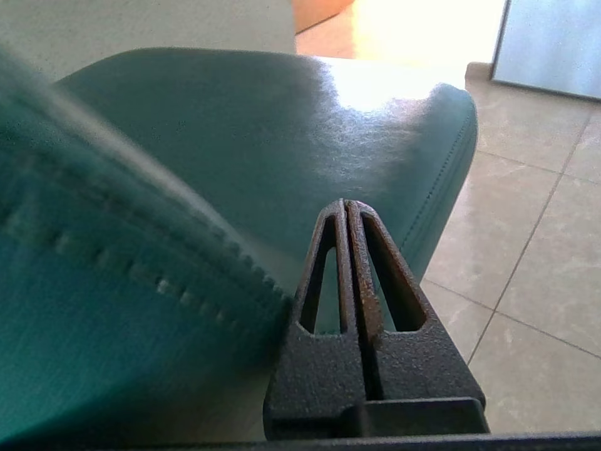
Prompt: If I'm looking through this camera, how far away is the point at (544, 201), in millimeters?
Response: About 1126 millimeters from the camera.

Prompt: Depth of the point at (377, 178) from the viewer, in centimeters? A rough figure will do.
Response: Approximately 23 centimeters.

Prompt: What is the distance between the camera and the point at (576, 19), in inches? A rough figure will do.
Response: It's about 54 inches away.

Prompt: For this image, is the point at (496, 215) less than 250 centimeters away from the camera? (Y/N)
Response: Y

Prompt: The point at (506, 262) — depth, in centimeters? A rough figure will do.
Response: Maybe 97 centimeters.

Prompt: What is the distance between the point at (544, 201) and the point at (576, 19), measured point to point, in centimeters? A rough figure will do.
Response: It comes to 75 centimeters.

